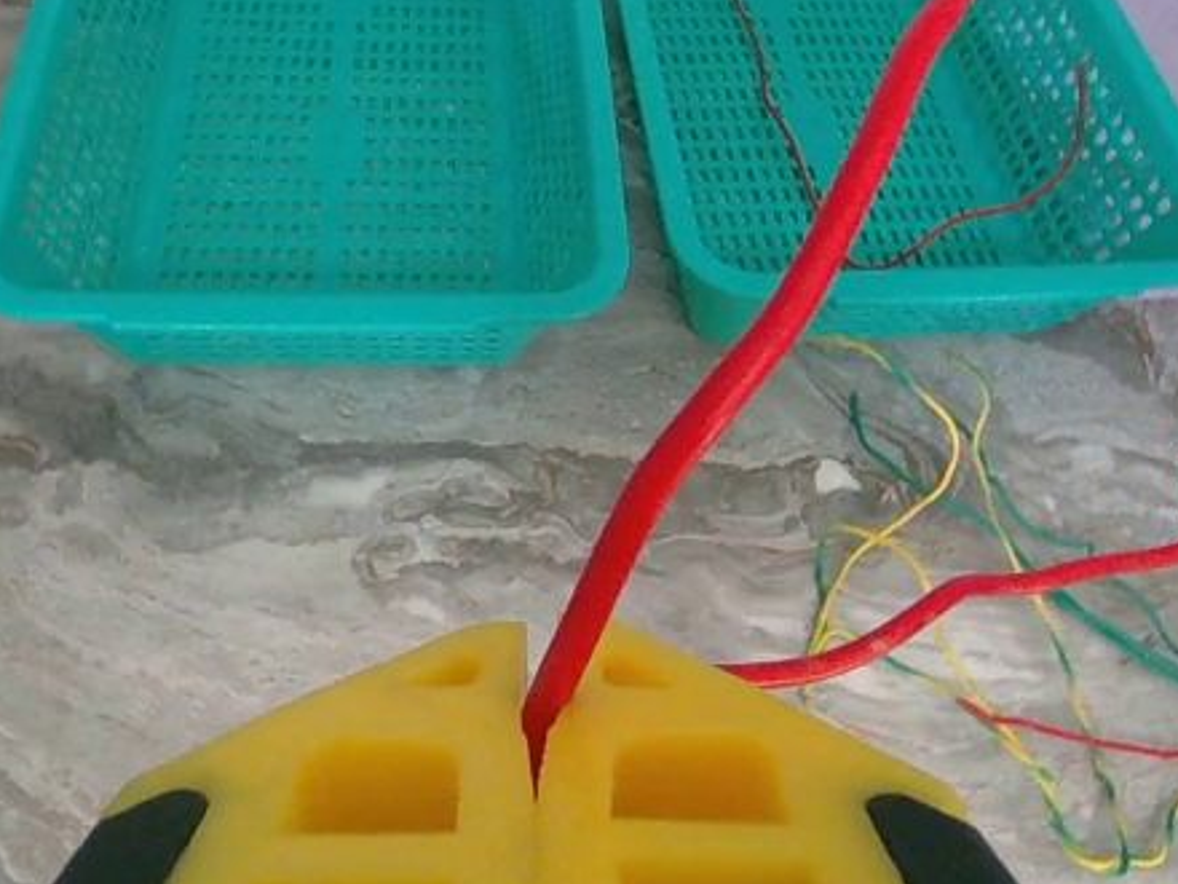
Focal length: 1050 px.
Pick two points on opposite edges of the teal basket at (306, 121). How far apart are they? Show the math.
Actual size: about 26.1 cm
Edge pixels: (14, 69), (605, 77)
Size in pixels = sqrt((605 - 14)^2 + (77 - 69)^2) = 591 px
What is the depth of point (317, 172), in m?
0.567
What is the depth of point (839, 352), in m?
0.534
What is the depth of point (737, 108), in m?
0.617
